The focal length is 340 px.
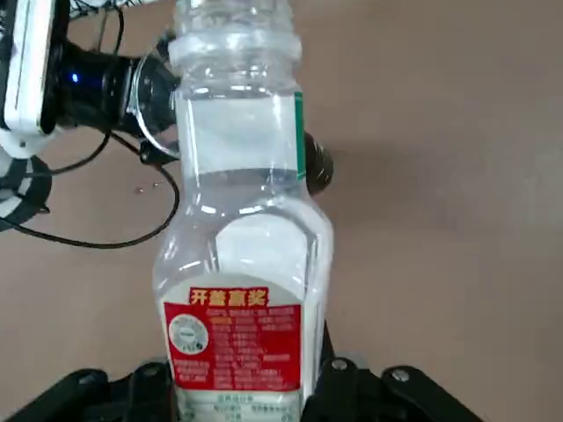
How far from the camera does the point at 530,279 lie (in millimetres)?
496

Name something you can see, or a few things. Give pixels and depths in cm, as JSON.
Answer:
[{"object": "drink", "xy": [238, 264], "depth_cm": 9.7}]

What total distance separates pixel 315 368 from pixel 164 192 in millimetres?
685

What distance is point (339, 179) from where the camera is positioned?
602 millimetres

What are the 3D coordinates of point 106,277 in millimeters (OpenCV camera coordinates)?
(-403, 148, 773)

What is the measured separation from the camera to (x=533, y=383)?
488 millimetres

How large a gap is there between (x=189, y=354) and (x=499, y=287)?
54.5cm

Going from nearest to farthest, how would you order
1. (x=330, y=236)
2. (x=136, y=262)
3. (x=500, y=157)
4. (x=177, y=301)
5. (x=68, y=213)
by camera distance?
1. (x=177, y=301)
2. (x=330, y=236)
3. (x=500, y=157)
4. (x=136, y=262)
5. (x=68, y=213)

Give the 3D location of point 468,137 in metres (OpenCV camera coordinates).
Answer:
(0.294, -0.119, 0.535)

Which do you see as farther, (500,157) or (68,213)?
(68,213)

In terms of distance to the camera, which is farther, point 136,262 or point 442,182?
point 136,262

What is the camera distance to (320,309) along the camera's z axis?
0.110 meters

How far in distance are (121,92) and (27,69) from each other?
0.243 feet

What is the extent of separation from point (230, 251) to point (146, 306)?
717 mm

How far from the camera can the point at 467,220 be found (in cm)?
52.9

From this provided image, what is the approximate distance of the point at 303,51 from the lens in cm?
63.7

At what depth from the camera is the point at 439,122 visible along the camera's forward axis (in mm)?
551

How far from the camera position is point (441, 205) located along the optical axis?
0.544 meters
